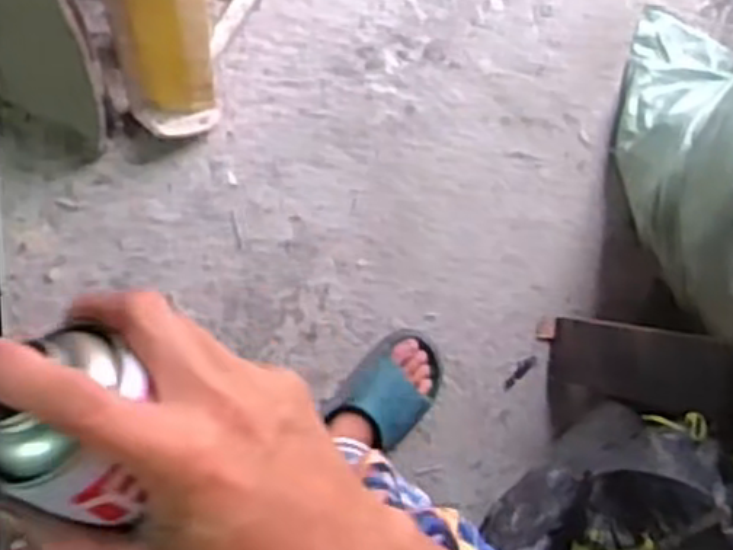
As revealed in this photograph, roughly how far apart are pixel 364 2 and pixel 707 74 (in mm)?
529

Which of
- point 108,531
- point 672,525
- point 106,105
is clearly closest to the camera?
point 108,531

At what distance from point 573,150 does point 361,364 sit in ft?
1.478

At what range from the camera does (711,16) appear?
149.7 centimetres

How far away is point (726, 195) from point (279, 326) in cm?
67.0

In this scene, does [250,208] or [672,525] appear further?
[250,208]

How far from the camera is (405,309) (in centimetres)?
151.0

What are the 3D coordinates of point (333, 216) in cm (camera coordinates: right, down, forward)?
(-4.7, -8.6, 148.7)

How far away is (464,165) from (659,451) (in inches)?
22.11

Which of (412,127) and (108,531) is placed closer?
(108,531)

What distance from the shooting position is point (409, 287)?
1506 mm

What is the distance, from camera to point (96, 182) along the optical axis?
1.451m

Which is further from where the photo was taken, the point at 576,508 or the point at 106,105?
the point at 106,105

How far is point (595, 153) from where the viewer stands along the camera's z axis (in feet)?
4.915

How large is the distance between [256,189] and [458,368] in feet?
1.314

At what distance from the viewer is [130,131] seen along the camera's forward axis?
1.421 meters

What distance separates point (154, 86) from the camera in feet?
4.412

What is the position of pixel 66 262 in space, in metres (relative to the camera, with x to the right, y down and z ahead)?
(-0.419, -0.018, 1.460)

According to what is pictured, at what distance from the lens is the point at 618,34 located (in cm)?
149.6

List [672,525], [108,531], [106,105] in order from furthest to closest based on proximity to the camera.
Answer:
[106,105] → [672,525] → [108,531]

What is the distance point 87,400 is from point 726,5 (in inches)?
55.37

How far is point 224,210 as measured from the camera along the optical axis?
1.473 metres

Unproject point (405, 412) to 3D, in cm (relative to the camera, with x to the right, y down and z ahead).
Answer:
(5.7, 20.0, 147.8)
